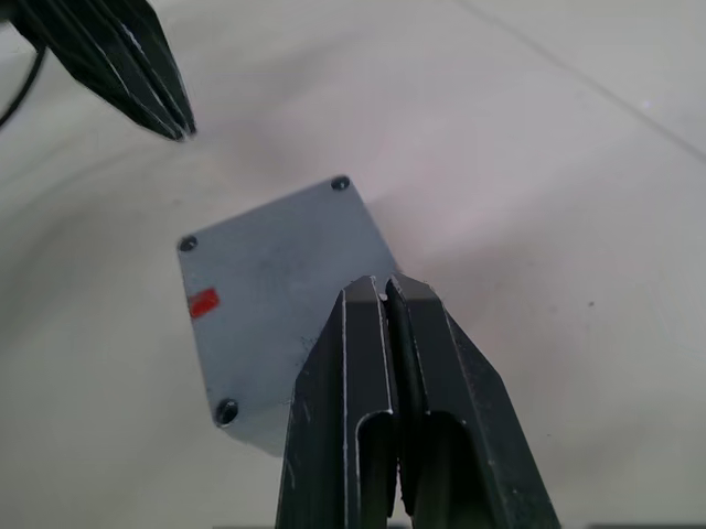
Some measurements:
Work out how far the surface at <273, 363> is from the camera's viewpoint. 123 millimetres
Work out how far the surface at <702, 173> is from the camera's viewpoint. 206 millimetres
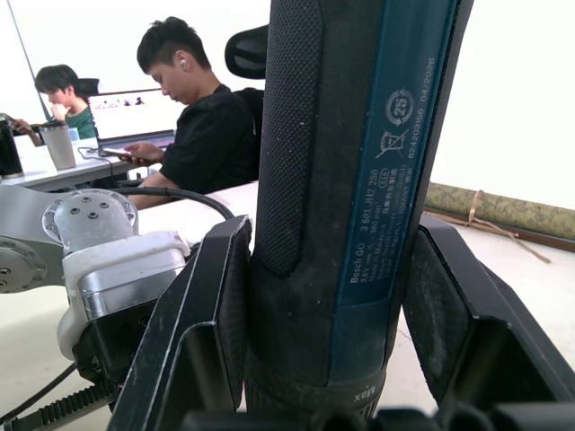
Work out how far the surface at <395, 329> is from the camera's viewpoint. 84 millimetres
Work out how far the surface at <313, 140> is from the camera's viewpoint. 62 millimetres
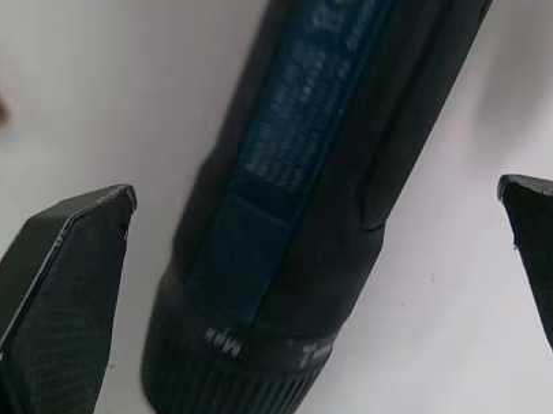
Work out how far the surface at <544, 92> is from the camera's viewpoint. 108 millimetres
Work out how far the surface at <283, 302> is from the camera's viewpoint. 99 millimetres
